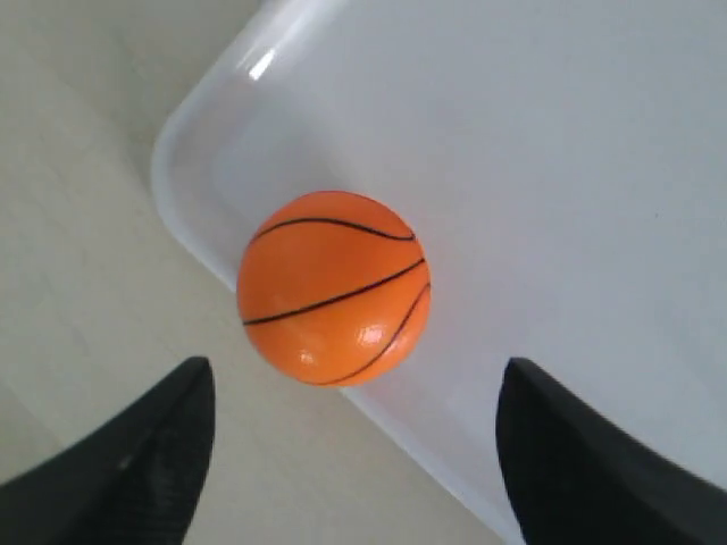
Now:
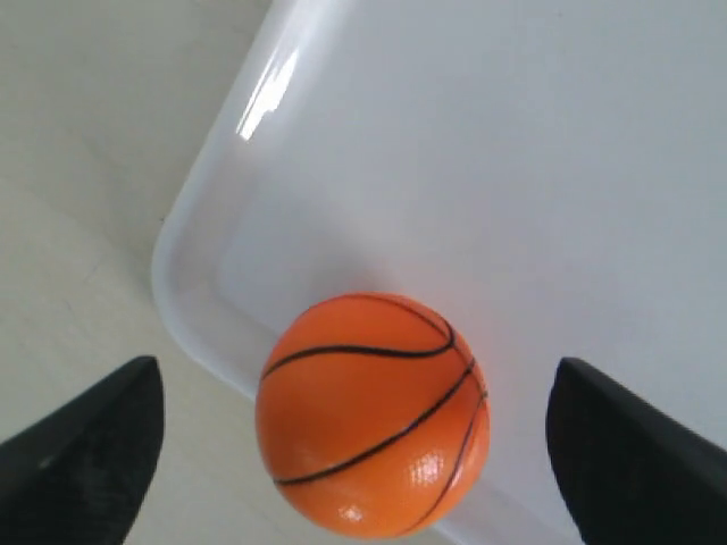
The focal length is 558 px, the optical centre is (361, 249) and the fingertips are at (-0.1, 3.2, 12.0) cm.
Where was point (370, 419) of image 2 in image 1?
[338, 275]
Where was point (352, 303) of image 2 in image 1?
[337, 195]
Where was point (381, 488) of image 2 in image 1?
[333, 334]
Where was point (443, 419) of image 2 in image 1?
[396, 289]
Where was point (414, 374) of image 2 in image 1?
[380, 248]
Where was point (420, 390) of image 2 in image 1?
[383, 261]
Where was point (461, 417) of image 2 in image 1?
[409, 293]
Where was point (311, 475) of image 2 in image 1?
[278, 315]
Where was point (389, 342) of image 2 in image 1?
[364, 222]
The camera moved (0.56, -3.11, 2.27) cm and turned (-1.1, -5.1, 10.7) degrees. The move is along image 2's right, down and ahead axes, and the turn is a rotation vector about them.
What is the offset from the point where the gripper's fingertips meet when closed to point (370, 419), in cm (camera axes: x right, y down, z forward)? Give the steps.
In image 1: (338, 275)
Lens distortion: small
Corrected for the turn = (338, 275) rotated by (1.1, 5.1, -10.7) degrees = (392, 264)
Parallax in y = 264 - 419 = -155 px
Pixels from centre = 264 - 249 = 15 px
Depth = (focal length * move down - pixels from centre * move ahead) / parallax = (558 * (-3.11) - 15 * 2.27) / (-155) = (-1735.38 - 34.05) / (-155) = -1769.43 / (-155) = 11.4 cm
Right of the camera = (x - centre x) * depth / focal length = (370 - 361) * 11.4 / 558 = 0.2 cm
Down from the camera = (y - centre y) * depth / focal length = (419 - 249) * 11.4 / 558 = 3.5 cm
Offset = (right, down, depth) - fingertips = (0.2, 3.5, 11.4) - (-0.1, 3.2, 12.0) = (0.3, 0.3, -0.6) cm
Is that point where the fingertips would close? yes
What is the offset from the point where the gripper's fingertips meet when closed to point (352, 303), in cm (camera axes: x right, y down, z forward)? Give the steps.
In image 1: (337, 195)
Lens distortion: small
Corrected for the turn = (337, 195) rotated by (1.1, 5.1, -10.7) degrees = (376, 185)
Parallax in y = 185 - 303 = -118 px
Pixels from centre = 185 - 249 = -64 px
Depth = (focal length * move down - pixels from centre * move ahead) / parallax = (558 * (-3.11) - (-64) * 2.27) / (-118) = (-1735.38 - (-145.28)) / (-118) = -1590.1 / (-118) = 13.5 cm
Right of the camera = (x - centre x) * depth / focal length = (352 - 361) * 13.5 / 558 = -0.2 cm
Down from the camera = (y - centre y) * depth / focal length = (303 - 249) * 13.5 / 558 = 1.3 cm
Offset = (right, down, depth) - fingertips = (-0.2, 1.3, 13.5) - (-0.1, 3.2, 12.0) = (-0.1, -1.9, 1.5) cm
Is that point where the fingertips would close? no
